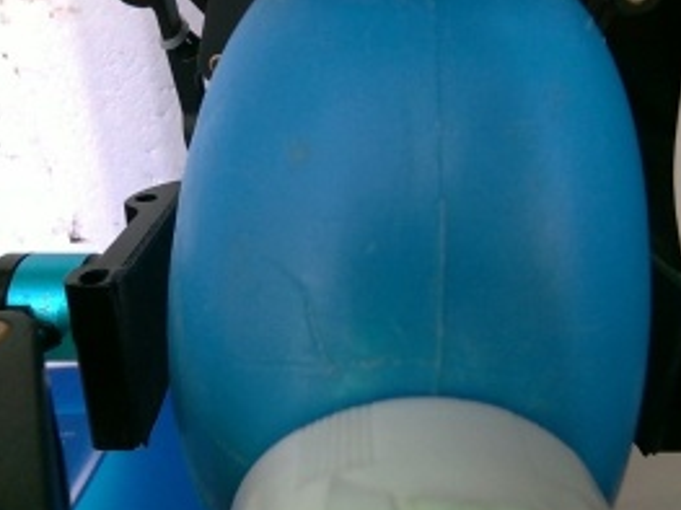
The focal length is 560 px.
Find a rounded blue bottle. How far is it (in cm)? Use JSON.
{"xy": [410, 249], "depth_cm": 5.7}
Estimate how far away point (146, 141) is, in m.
0.283
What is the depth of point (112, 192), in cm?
29.4
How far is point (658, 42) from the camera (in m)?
0.326
